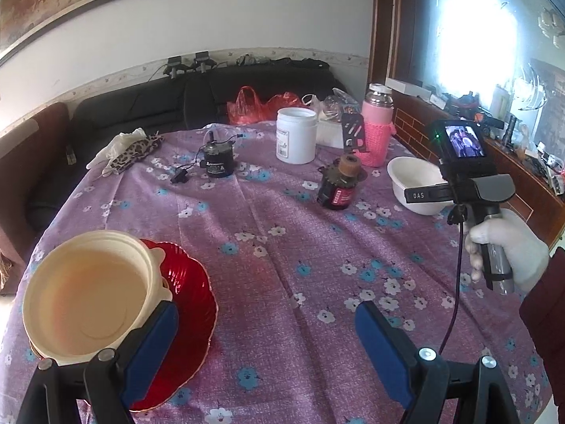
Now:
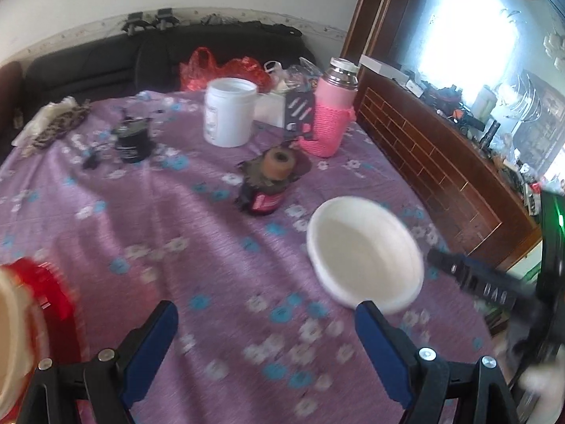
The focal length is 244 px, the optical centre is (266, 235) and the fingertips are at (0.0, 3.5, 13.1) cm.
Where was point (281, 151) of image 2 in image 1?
[350, 155]
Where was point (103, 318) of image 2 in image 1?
[216, 289]
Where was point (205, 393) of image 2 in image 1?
[317, 337]
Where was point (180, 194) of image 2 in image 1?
[272, 196]
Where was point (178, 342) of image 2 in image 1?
[291, 299]
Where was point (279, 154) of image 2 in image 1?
[349, 157]
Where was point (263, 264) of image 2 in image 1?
[348, 241]
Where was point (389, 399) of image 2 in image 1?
[461, 340]
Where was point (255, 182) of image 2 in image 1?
[334, 180]
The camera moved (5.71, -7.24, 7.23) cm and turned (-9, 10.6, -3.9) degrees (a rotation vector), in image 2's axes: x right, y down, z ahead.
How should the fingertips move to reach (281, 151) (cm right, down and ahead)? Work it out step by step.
Match in image 1: (350, 155)
Lens distortion: too large to triangulate
Depth by eye ~ 26.3 cm
Right of the camera ~ 1.7 cm
Down from the camera ~ -9.5 cm
Offset = (right, down, depth) - fingertips = (1.7, -9.5, 26.3) - (0.0, 3.5, 13.1) = (1.7, -13.0, 13.2) cm
Between the fingers? no
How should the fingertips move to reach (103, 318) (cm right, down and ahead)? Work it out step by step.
Match in image 1: (216, 289)
Lens distortion: too large to triangulate
Depth by eye ~ 20.0 cm
Right of the camera ~ -16.9 cm
Down from the camera ~ 8.5 cm
Offset = (right, down, depth) - fingertips = (-16.9, 8.5, 20.0) - (0.0, 3.5, 13.1) = (-16.9, 5.0, 6.9) cm
Between the fingers? no
